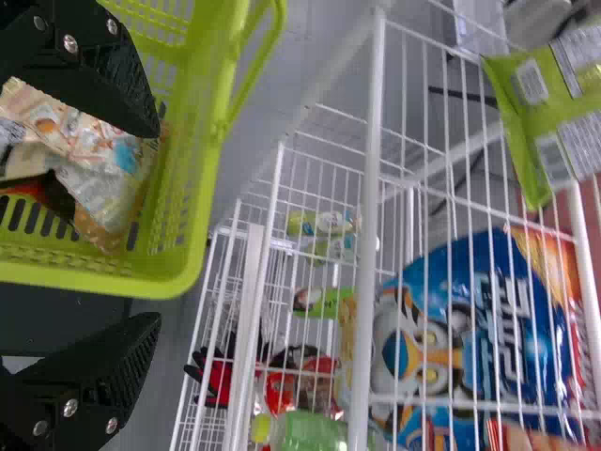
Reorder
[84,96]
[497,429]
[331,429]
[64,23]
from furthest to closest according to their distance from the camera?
[331,429] → [497,429] → [84,96] → [64,23]

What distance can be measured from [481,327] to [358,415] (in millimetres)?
205

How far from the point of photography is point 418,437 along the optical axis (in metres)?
0.377

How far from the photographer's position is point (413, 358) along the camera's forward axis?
1.356 feet

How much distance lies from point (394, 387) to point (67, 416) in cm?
37.7

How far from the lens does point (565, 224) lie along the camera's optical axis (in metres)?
0.393

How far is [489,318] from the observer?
37.0cm

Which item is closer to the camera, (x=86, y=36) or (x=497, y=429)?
(x=86, y=36)

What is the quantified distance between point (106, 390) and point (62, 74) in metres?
0.101

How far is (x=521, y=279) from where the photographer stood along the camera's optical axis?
362mm

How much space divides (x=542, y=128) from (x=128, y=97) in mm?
349

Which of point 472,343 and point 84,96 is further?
point 472,343

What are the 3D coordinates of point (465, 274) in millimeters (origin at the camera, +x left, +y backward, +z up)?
(-173, -399, -56)

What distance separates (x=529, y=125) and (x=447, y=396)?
0.920 ft

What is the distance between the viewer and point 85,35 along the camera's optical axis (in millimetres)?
110

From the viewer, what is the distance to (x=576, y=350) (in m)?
0.338

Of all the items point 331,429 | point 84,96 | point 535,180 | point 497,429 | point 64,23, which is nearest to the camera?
point 64,23

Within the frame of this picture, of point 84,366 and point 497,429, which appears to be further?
point 497,429

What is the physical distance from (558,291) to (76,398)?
0.397 meters

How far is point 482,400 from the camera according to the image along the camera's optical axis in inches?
14.03

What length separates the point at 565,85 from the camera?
12.54 inches

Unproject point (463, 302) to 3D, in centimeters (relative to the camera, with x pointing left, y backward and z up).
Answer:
(-16.8, -39.1, -8.4)

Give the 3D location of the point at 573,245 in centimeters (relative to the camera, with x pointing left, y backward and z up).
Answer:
(-27.0, -36.9, -2.3)
